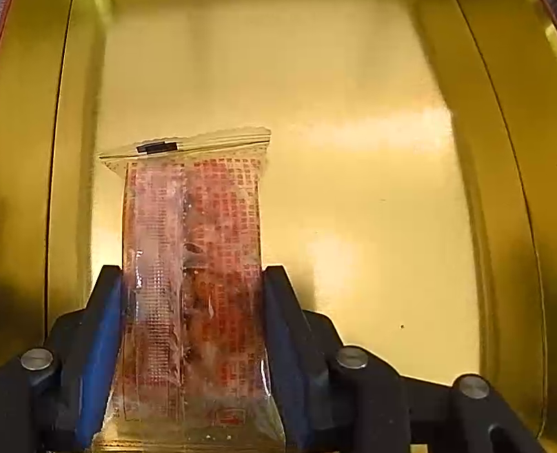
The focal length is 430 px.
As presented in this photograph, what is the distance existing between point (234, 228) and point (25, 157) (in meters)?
0.07

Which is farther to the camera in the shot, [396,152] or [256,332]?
[396,152]

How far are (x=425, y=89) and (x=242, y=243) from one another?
96 mm

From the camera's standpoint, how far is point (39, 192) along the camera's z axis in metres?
0.12

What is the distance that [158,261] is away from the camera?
4.37 inches

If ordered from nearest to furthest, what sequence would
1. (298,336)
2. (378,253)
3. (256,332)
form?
(298,336) < (256,332) < (378,253)

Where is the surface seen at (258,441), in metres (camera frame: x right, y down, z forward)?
(-0.003, 0.061, 0.109)

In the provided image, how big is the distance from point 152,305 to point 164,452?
0.04m

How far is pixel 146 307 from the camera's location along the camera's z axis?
108mm

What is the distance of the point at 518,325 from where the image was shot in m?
0.14

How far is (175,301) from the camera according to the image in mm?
110

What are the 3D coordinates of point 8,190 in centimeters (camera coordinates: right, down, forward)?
(-7.5, -0.9, 10.2)

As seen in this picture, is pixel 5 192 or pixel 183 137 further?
pixel 183 137

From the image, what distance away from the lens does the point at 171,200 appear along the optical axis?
0.380 ft

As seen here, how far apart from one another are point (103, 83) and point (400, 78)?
0.12 meters

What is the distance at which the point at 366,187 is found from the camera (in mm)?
144

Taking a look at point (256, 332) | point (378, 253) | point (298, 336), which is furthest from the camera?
point (378, 253)

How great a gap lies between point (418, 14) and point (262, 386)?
157 millimetres

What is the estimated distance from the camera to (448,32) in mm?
161

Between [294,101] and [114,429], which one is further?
[294,101]

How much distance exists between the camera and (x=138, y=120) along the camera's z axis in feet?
0.47

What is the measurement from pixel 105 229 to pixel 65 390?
0.07 metres

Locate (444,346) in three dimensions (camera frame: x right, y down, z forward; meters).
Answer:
(0.058, 0.042, 0.134)
